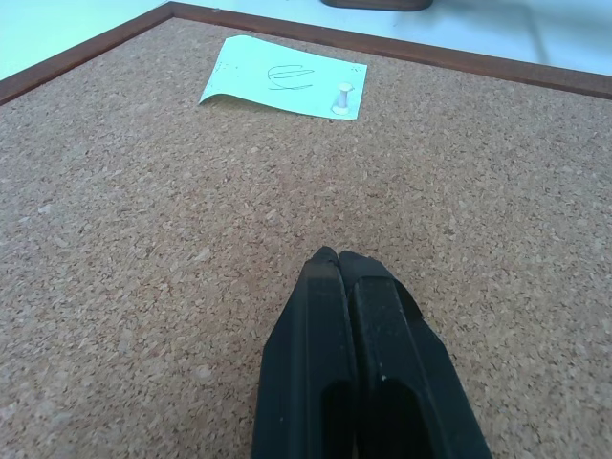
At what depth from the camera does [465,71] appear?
0.614ft

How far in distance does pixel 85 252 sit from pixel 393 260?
3.66 inches

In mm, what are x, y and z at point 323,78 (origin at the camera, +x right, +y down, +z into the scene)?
(8, -75, 182)

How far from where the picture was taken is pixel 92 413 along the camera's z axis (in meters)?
0.083

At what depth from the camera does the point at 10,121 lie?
163 mm

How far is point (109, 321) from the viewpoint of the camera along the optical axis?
0.322ft

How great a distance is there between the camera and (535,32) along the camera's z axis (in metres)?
0.232

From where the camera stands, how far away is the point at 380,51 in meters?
0.202

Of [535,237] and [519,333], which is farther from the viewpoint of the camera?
[535,237]

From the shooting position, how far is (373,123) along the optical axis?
157mm

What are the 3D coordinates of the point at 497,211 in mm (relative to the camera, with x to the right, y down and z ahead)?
(63, -7, 122)

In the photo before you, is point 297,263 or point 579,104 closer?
point 297,263

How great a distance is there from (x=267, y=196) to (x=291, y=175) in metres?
0.013

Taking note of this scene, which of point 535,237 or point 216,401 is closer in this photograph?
point 216,401

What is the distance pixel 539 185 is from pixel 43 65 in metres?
0.241

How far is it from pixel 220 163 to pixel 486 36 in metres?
0.194

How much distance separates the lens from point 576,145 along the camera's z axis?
14.5 centimetres

